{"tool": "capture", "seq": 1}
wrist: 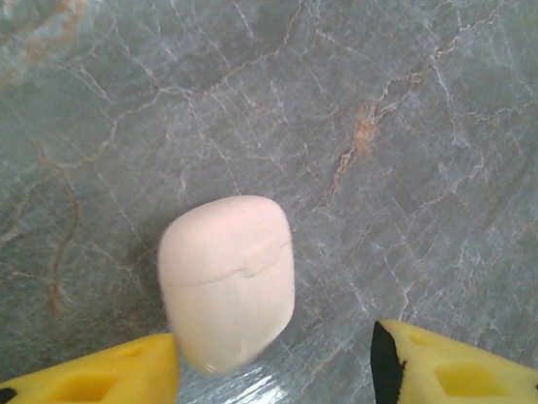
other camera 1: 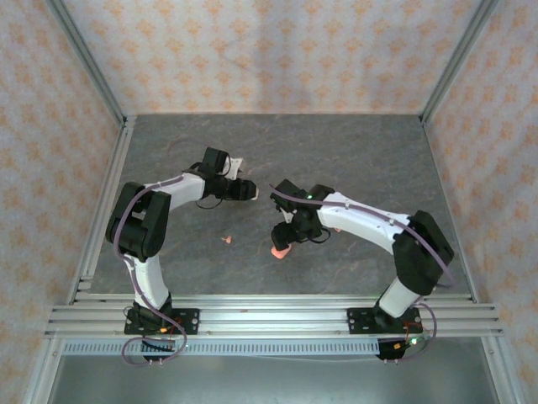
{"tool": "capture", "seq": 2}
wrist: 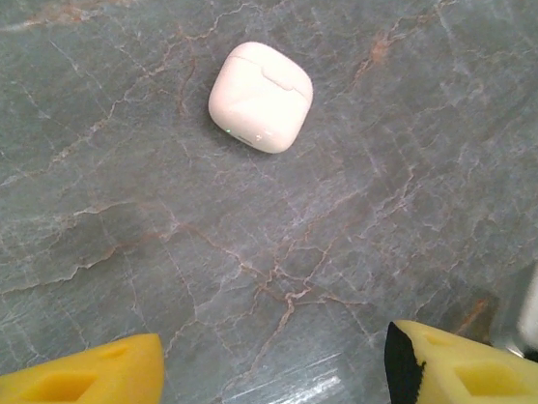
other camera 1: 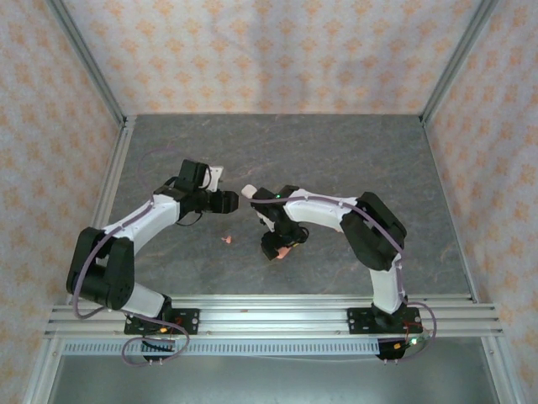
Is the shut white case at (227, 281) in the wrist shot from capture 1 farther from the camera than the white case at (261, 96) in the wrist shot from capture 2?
No.

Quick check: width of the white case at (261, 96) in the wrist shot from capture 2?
4.4 cm.

